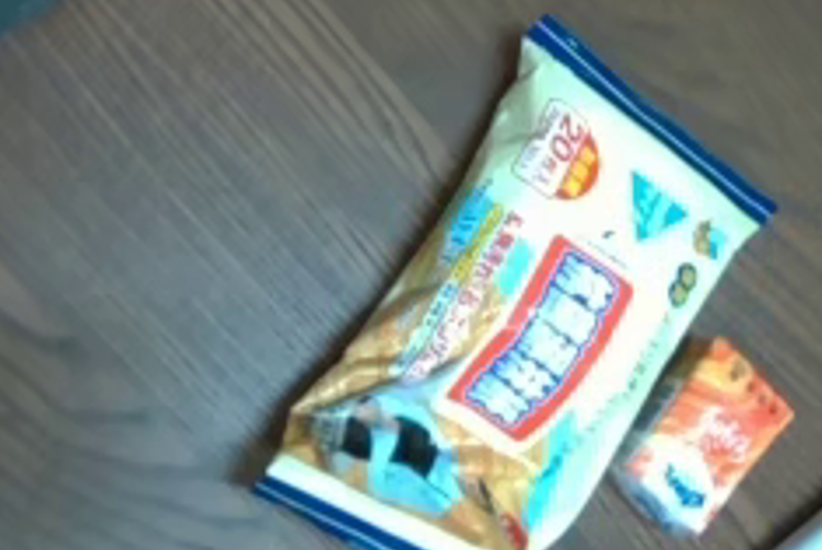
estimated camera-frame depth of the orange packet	497 millimetres
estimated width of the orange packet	55 millimetres
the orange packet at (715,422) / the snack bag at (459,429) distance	115 millimetres
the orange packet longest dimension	78 millimetres
